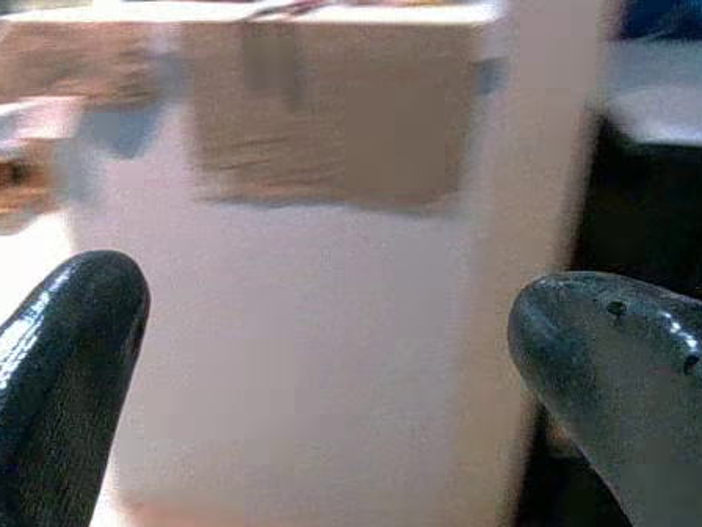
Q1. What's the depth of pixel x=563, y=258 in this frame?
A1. 0.772 meters.

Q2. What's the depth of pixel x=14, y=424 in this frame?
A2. 0.060 meters.

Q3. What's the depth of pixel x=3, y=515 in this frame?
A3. 0.057 meters.

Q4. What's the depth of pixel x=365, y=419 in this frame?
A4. 0.911 meters.

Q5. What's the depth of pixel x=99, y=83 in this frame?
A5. 0.738 meters.

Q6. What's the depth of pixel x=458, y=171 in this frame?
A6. 0.733 meters.

